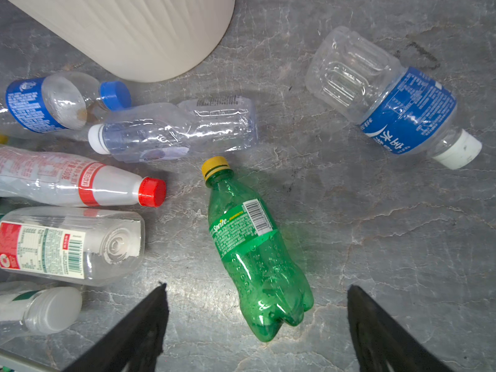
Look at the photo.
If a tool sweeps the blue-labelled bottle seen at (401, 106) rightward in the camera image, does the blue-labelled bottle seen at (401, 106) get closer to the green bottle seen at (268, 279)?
no

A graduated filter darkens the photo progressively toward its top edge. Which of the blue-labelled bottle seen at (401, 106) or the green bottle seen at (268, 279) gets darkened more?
the blue-labelled bottle

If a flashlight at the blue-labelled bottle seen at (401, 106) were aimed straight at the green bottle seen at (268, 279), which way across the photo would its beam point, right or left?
left

